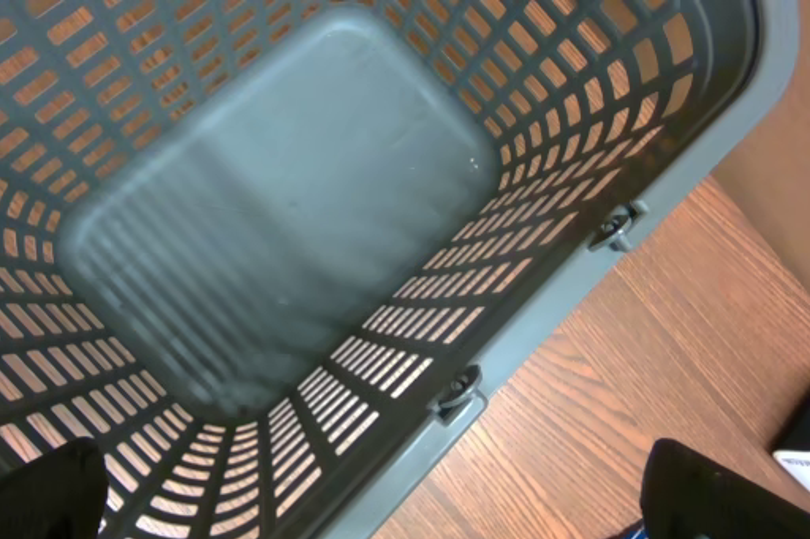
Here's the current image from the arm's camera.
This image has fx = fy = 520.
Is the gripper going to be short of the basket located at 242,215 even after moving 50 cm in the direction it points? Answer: no
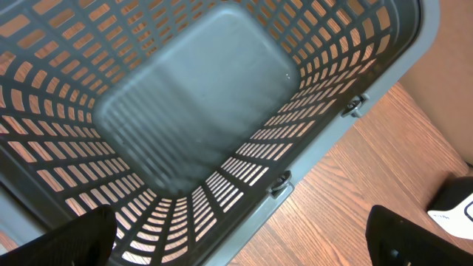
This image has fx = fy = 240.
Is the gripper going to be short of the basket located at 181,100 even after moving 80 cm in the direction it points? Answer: no
